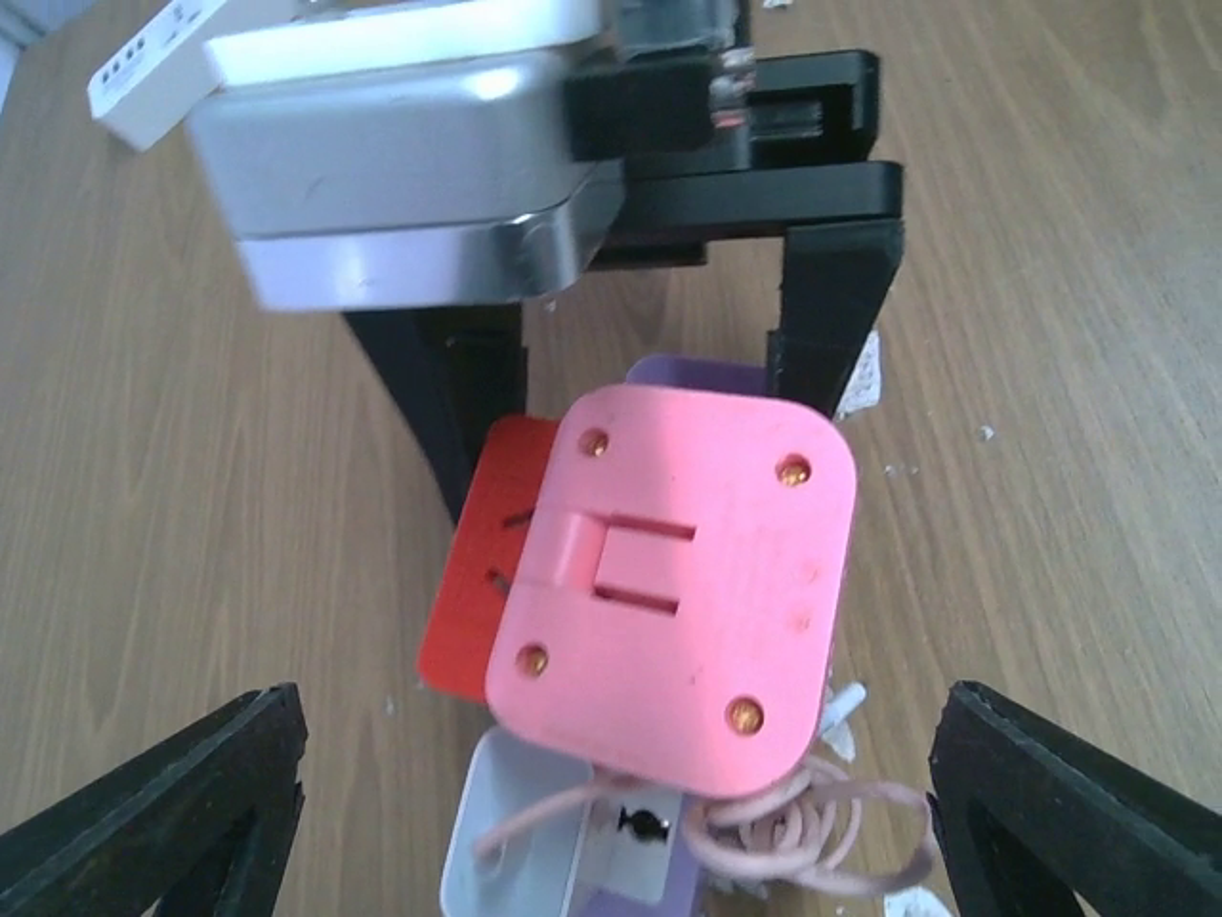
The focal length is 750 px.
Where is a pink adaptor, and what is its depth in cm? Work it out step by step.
Pixel: (663, 644)
Edges: (629, 772), (738, 396)
Size in pixels = √((738 - 629)² + (772 - 396)²) = 391 px
Real size ≈ 6.3 cm
Depth = focal length × real size / size in pixels = 750 × 6.3 / 391 = 12.1 cm
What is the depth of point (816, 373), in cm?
14.2
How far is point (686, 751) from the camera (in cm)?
11.0
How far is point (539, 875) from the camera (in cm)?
15.1
